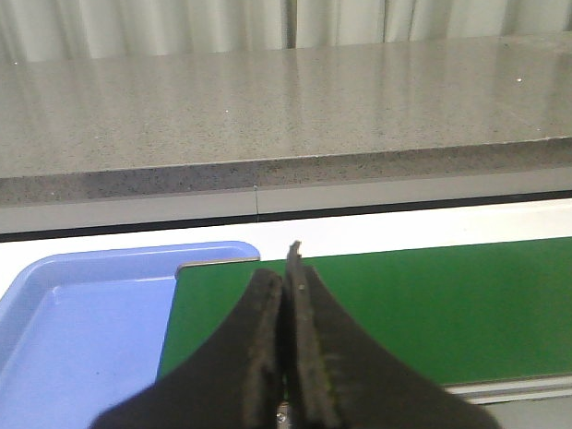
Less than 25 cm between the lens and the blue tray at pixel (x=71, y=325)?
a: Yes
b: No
b

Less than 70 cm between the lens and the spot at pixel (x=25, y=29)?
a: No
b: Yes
a

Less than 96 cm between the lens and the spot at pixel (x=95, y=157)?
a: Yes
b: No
a

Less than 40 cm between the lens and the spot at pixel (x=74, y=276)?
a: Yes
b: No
b

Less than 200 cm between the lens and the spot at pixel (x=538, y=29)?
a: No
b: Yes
b

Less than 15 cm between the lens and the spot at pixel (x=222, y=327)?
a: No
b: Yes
b

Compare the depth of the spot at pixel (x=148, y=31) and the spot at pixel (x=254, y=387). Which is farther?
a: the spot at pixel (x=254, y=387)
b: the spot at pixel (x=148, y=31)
b

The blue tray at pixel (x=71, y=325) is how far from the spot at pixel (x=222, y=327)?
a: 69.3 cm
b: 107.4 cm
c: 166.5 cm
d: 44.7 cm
d

